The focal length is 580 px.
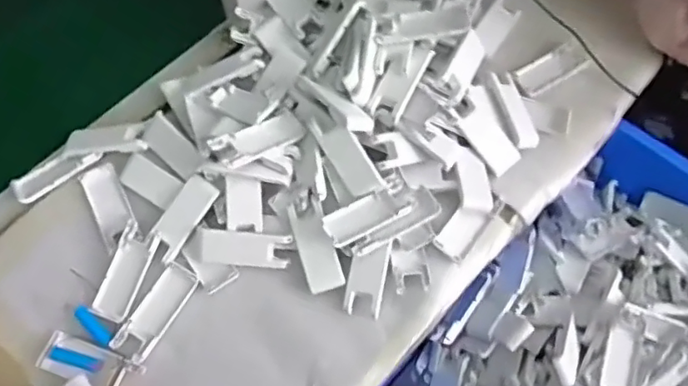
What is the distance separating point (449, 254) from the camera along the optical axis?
0.616 metres

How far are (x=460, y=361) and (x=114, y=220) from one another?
43.4 cm

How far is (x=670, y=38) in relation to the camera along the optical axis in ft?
2.239

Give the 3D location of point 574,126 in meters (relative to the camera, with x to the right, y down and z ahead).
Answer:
(0.272, -0.079, 0.678)

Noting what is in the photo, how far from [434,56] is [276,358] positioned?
1.215ft

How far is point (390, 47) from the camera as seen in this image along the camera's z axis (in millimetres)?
638

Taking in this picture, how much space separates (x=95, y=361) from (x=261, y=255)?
197mm

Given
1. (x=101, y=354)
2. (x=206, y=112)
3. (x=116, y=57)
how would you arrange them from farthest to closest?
(x=116, y=57), (x=206, y=112), (x=101, y=354)

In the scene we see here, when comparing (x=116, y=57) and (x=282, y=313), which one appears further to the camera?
(x=116, y=57)

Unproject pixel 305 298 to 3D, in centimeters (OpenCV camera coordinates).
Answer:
(-4.1, 11.2, 61.2)

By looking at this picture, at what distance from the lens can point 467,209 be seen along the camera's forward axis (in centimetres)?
62.7

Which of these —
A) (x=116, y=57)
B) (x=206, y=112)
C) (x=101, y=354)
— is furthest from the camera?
(x=116, y=57)

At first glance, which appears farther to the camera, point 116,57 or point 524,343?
point 116,57

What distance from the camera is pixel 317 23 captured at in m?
0.679

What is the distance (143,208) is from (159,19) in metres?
0.345

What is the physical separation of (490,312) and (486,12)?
1.222 ft

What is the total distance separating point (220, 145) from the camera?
0.604 meters

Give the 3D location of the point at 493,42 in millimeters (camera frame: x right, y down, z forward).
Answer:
(185, -187, 711)

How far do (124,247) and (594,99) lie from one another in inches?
22.37

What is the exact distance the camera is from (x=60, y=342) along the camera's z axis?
59.0 cm

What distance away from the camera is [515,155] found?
0.661 meters

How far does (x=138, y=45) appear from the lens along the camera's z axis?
848 mm

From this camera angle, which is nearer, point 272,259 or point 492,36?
point 272,259
